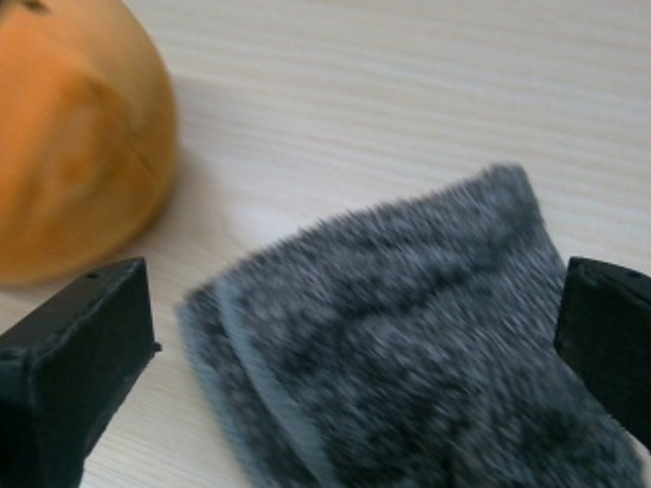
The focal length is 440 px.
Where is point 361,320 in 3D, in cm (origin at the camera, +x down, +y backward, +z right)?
(2.5, -14.3, 1.1)

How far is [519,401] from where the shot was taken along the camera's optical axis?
0.376 feet

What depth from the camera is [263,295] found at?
150 millimetres

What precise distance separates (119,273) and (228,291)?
69mm

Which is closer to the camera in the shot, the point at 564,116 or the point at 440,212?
the point at 440,212

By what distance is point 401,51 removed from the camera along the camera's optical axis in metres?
0.24

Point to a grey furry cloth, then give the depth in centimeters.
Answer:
[413, 336], 13.6 centimeters

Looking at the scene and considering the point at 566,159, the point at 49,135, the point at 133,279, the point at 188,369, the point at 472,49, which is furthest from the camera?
the point at 472,49

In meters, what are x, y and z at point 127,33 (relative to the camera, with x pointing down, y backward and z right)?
(-0.079, -0.162, -0.074)

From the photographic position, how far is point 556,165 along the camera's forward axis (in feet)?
0.67

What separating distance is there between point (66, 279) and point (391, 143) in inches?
6.26

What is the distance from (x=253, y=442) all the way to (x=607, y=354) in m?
0.11

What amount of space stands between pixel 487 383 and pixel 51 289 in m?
0.17

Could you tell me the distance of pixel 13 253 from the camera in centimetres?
14.9

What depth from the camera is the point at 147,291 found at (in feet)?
0.30

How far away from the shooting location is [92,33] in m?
0.15

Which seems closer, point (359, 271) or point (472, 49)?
point (359, 271)

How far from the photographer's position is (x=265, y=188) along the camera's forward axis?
0.20 m
